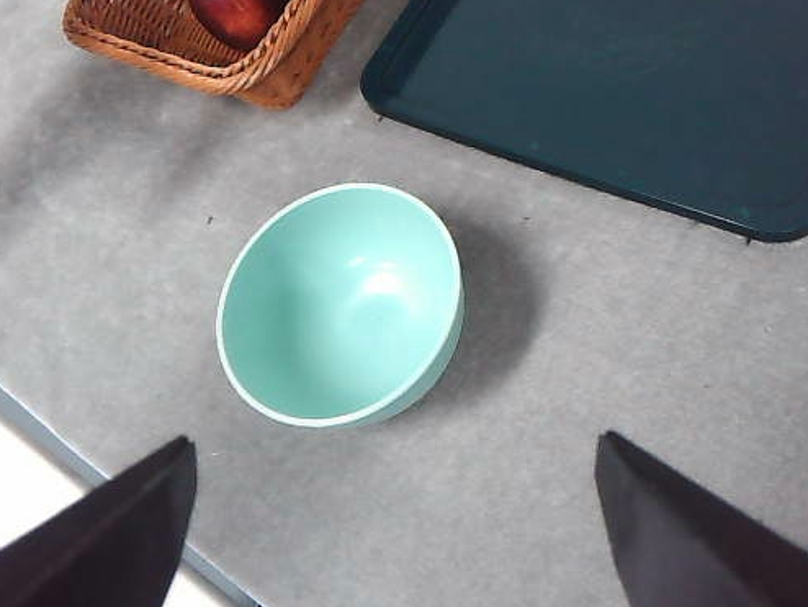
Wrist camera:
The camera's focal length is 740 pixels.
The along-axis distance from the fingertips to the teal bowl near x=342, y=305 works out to 0.249 m.
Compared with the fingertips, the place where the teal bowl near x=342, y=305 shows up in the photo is higher.
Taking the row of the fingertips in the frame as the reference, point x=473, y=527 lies below it.
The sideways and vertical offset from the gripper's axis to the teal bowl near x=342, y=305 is 0.028 m to the left and 0.079 m down.
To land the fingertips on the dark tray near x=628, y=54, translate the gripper 0.124 m to the right, 0.042 m up and 0.307 m forward.
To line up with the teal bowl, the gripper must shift left.
